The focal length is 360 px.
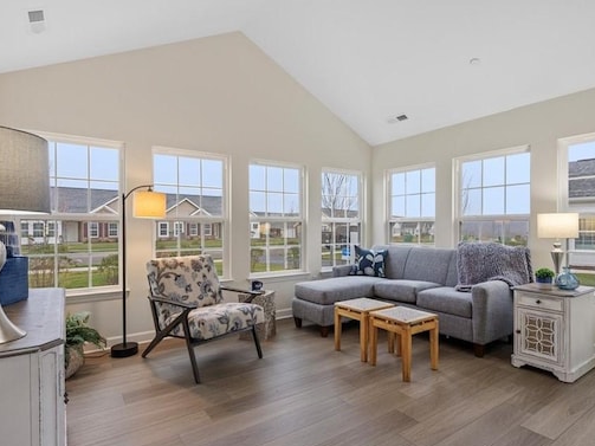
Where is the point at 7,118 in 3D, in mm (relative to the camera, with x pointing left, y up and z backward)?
(2376, 851, -3034)

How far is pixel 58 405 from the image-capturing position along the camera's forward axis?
3.88ft

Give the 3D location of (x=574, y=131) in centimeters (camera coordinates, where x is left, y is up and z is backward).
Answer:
(-268, 88, -348)

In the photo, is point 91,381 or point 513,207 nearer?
point 91,381

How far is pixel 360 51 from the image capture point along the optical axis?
3841mm

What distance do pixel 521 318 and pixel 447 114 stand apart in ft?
8.23

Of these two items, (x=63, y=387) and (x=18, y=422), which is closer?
(x=18, y=422)

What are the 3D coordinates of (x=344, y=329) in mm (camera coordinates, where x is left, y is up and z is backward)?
(-549, -1232, -4144)

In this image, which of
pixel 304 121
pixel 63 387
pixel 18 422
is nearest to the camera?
pixel 18 422

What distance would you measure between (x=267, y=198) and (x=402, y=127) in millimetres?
2049

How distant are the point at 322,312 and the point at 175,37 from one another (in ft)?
10.3

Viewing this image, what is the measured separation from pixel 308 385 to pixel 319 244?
2.51 metres

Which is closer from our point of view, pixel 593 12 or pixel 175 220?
pixel 593 12

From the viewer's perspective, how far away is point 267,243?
4.58 meters

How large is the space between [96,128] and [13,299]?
216 cm

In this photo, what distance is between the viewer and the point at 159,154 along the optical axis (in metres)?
3.81

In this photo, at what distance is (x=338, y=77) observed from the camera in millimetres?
4361

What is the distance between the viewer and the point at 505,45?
3206 millimetres

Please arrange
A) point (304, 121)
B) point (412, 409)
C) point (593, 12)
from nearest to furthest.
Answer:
point (412, 409) → point (593, 12) → point (304, 121)

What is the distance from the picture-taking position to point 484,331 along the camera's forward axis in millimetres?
3194

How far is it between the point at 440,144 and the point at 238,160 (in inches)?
101

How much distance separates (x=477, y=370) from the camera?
291cm

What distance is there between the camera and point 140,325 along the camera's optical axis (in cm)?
361
